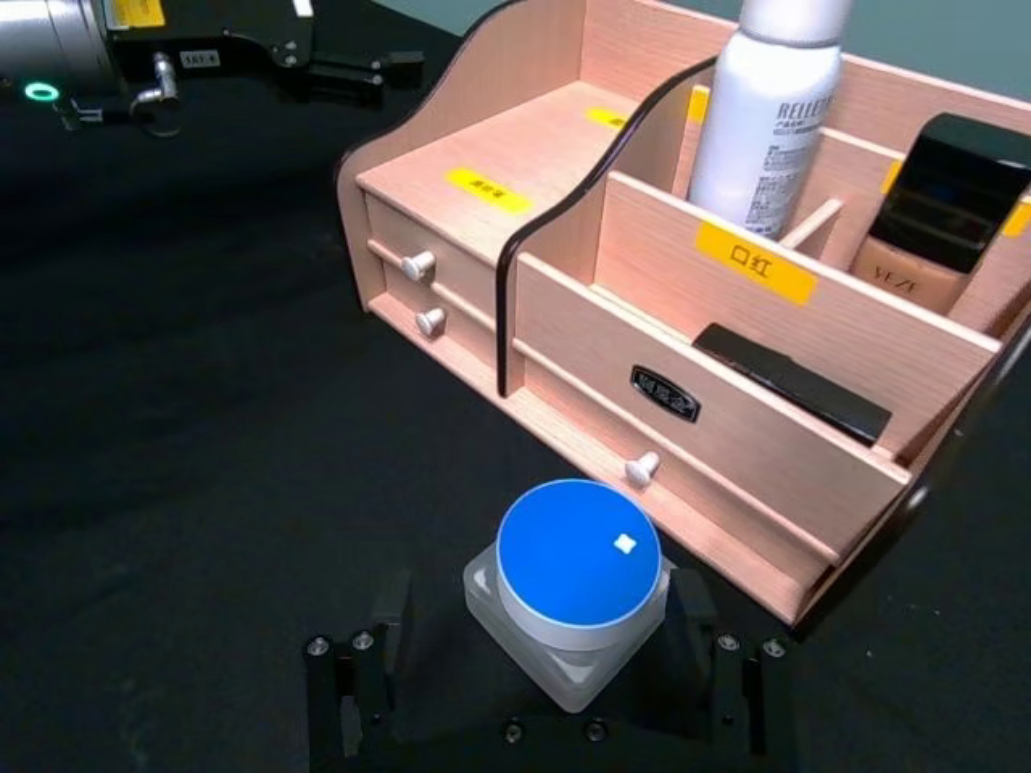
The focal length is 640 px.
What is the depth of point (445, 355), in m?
0.339
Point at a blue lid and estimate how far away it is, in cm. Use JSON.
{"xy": [577, 548], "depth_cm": 20.7}
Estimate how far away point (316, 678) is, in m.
0.130
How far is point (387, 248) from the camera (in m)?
0.333
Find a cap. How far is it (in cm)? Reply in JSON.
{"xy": [807, 23], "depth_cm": 20.7}
